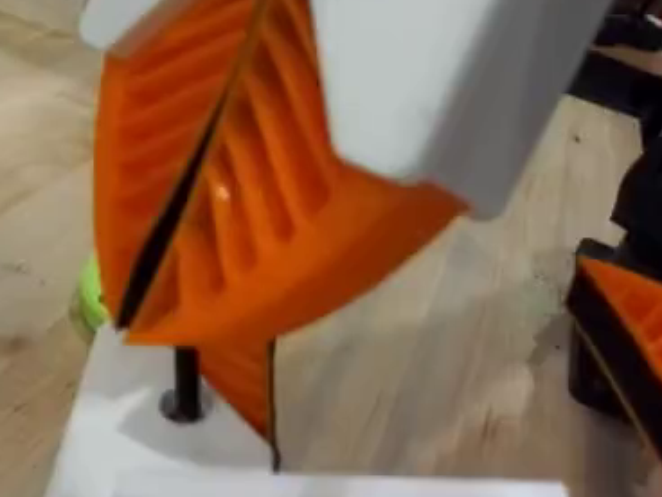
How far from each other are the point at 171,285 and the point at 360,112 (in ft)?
0.183

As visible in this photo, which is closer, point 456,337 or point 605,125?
point 456,337

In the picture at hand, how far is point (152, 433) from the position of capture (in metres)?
0.100

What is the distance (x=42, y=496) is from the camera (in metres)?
0.274

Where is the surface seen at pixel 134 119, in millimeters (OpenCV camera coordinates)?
(-45, -29, 146)

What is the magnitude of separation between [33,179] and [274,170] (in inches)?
15.40

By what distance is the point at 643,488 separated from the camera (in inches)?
14.46

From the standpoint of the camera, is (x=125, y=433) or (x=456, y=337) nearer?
(x=125, y=433)

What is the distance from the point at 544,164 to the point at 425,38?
0.630 metres

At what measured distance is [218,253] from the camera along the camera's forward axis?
126 mm

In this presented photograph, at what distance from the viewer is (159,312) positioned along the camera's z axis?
134mm

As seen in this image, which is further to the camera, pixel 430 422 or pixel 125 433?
pixel 430 422

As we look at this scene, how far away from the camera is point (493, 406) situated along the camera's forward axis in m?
0.390

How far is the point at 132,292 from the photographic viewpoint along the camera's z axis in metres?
0.140

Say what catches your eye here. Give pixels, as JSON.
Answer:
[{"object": "thin dark screw", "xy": [186, 389]}]

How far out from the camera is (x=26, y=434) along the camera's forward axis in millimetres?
295

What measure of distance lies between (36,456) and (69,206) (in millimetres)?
202

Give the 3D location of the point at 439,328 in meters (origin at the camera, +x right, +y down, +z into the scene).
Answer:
(0.070, 0.052, 0.434)
